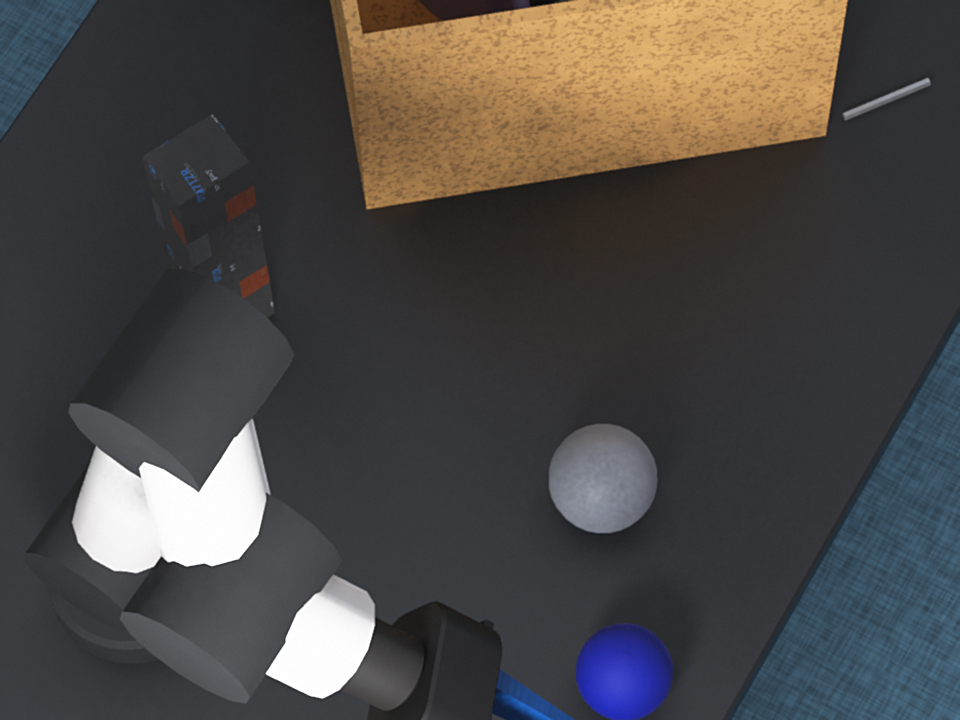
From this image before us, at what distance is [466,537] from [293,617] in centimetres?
41.5

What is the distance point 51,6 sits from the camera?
3.146 metres

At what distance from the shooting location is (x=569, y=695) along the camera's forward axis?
2221 mm

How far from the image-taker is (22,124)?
7.796 ft

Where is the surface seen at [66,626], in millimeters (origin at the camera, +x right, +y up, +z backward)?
(-250, -161, -2216)

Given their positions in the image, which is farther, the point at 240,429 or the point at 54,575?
the point at 54,575

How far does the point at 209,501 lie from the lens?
182.7cm

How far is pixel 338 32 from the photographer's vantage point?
2.336 m

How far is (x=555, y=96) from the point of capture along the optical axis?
2247mm

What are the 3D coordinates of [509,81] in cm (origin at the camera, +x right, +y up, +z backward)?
(1.8, 16.9, -221.8)

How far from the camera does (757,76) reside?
226.9cm

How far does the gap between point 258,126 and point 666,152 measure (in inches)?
10.43

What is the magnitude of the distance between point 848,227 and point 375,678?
23.01 inches

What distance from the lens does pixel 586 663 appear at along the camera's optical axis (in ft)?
7.148

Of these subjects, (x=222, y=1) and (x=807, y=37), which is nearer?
(x=807, y=37)

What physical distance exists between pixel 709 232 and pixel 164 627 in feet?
2.075

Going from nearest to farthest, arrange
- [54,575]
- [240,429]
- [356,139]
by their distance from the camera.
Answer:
[240,429]
[54,575]
[356,139]
